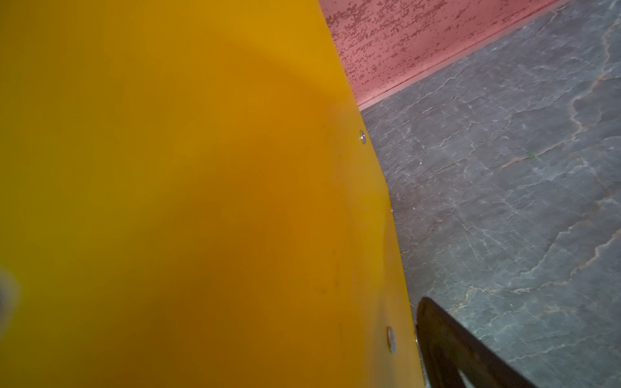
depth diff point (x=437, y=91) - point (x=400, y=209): 53 mm.
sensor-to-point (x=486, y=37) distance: 330 mm.
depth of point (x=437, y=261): 233 mm.
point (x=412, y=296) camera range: 229 mm.
